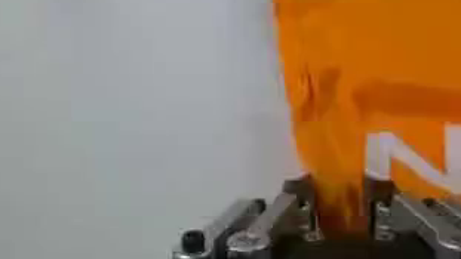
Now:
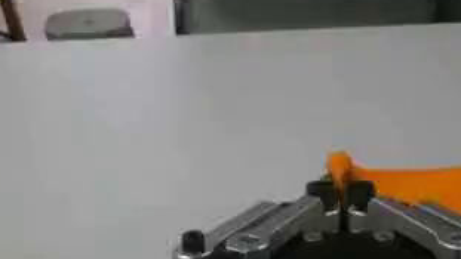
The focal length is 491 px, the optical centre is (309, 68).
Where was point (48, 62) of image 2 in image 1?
out of view
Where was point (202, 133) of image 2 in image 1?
out of view
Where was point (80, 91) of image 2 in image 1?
out of view
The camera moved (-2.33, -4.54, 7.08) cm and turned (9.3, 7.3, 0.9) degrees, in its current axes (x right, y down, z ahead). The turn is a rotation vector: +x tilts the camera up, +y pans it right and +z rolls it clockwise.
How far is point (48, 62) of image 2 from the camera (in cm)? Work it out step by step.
In image 1: out of view, so can't triangulate
Estimated depth: about 50.0 cm
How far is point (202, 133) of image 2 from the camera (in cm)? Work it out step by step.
In image 1: out of view, so can't triangulate
Estimated depth: about 38.6 cm
